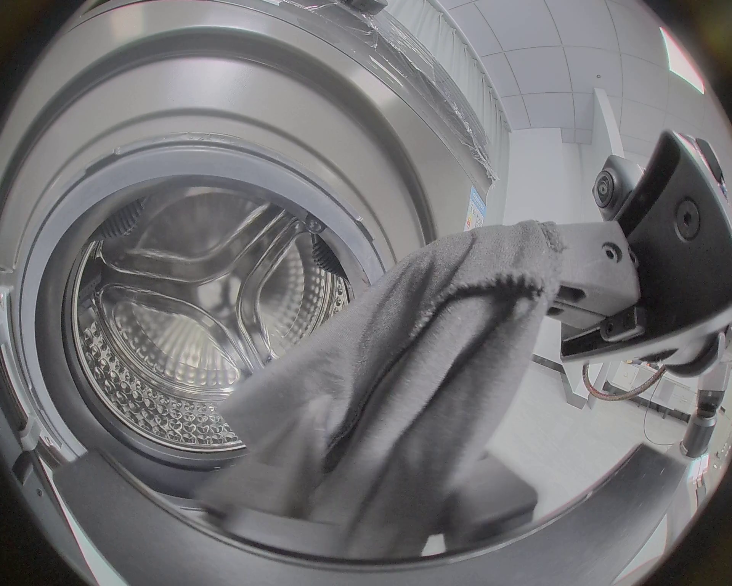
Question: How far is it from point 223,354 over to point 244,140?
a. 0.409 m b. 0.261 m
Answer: a

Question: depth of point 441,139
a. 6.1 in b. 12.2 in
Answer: a

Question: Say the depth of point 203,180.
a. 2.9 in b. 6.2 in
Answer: a

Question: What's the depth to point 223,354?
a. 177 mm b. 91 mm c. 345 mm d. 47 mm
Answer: c

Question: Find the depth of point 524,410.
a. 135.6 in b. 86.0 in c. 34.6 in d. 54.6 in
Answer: c

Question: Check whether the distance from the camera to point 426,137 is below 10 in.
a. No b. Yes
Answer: b

